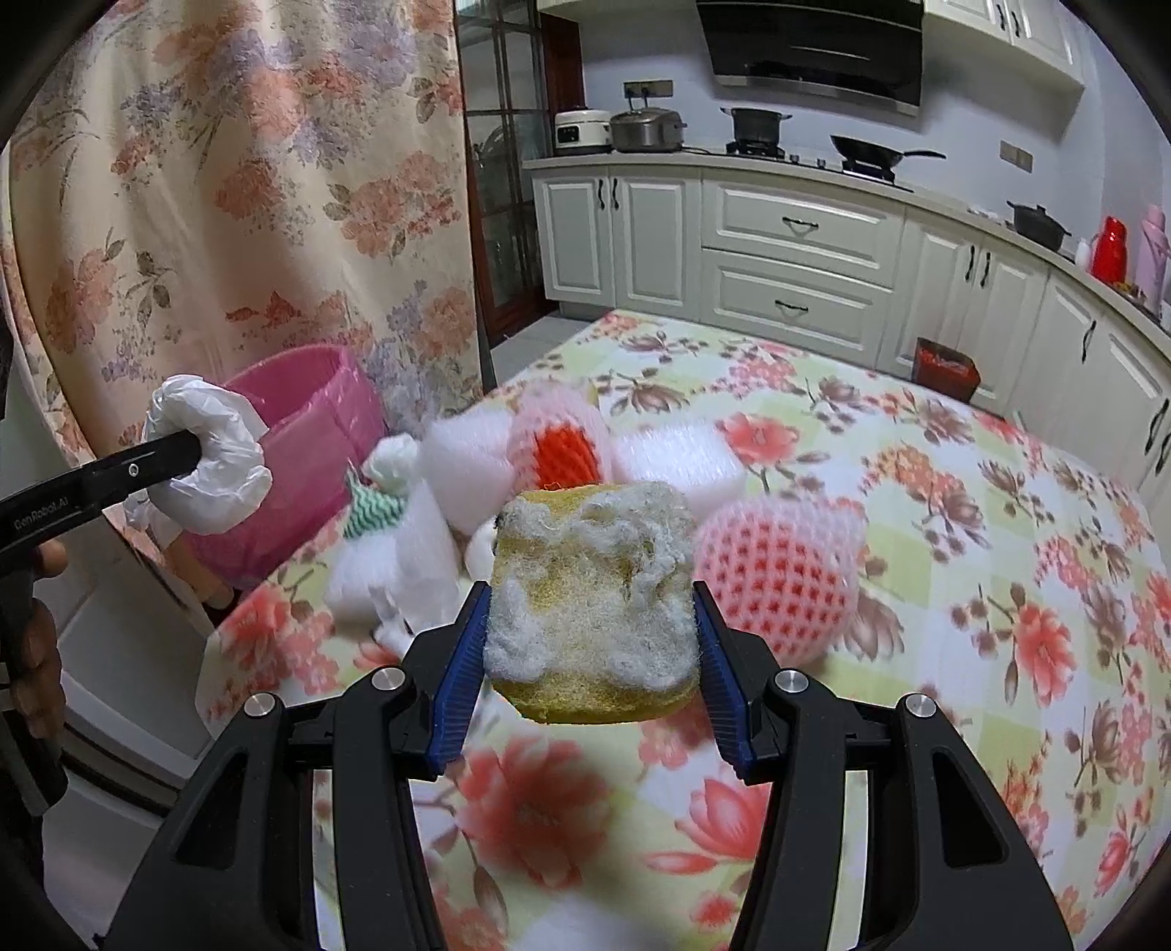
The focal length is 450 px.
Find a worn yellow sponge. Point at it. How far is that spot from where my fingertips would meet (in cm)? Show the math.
Where the fingertips would meet: at (591, 608), depth ≈ 12.9 cm
Worn yellow sponge: at (591, 619), depth ≈ 10.6 cm
Forward = object depth - fingertip depth = 10.6 - 12.9 = -2.3 cm
Right of the fingertips ≈ 0.0 cm
Down from the fingertips ≈ -0.4 cm
Straight-line distance = √(forward² + right² + down²) = √((-2.3)² + 0.0² + (-0.4)²) = 2.3 cm
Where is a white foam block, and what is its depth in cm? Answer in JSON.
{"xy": [465, 467], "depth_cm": 24.9}
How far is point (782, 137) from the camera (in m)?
1.400
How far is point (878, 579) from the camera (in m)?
0.240
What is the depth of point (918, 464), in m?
0.314
